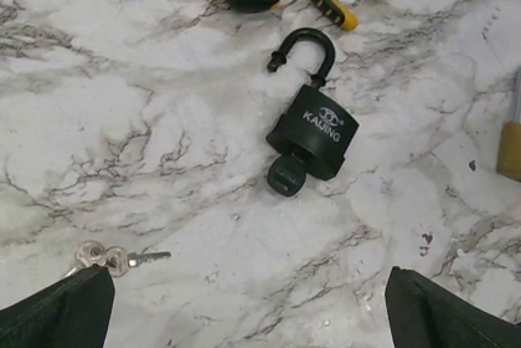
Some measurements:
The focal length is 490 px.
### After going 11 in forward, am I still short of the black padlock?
no

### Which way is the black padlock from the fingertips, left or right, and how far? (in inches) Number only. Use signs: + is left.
-1.4

